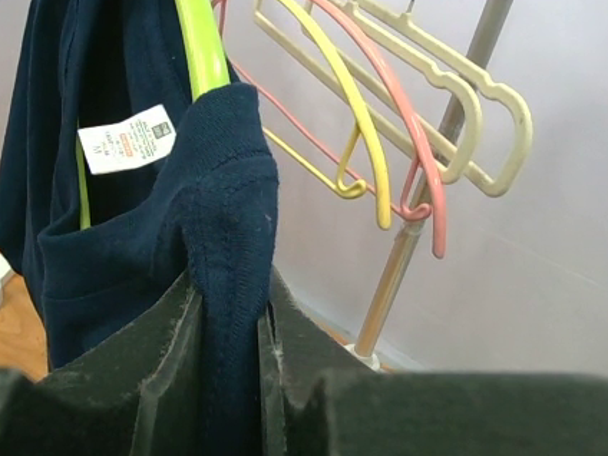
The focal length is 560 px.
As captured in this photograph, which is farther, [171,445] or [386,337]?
[386,337]

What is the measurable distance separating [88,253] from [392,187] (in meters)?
0.610

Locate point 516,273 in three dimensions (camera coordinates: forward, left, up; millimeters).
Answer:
(703, -258, -54)

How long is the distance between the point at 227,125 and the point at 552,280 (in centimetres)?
64.2

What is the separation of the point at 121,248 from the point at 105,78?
0.103 meters

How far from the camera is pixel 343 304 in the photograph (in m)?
0.858

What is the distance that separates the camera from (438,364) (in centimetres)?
80.3

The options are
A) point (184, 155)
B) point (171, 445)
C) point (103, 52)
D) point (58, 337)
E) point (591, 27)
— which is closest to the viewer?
point (171, 445)

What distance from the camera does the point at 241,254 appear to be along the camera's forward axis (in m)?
0.114

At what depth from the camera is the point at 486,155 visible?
2.217 feet

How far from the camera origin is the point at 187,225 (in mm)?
119

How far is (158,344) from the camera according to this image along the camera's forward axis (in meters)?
0.089

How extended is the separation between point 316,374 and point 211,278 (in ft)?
0.139

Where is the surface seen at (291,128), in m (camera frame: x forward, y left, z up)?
(0.795, 0.018, 0.143)

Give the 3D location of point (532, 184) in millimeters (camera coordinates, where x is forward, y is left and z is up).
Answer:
(659, -261, 51)

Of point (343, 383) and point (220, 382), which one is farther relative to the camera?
point (220, 382)

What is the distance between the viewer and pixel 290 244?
2.869 feet

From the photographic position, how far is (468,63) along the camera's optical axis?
42.0 centimetres

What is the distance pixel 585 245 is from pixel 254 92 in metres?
0.613

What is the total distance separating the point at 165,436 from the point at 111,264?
0.110 m

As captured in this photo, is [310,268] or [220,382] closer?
[220,382]

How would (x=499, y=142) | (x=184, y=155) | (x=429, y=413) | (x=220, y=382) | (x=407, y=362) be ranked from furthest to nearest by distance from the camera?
1. (x=407, y=362)
2. (x=499, y=142)
3. (x=184, y=155)
4. (x=220, y=382)
5. (x=429, y=413)

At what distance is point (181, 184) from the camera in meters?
0.126
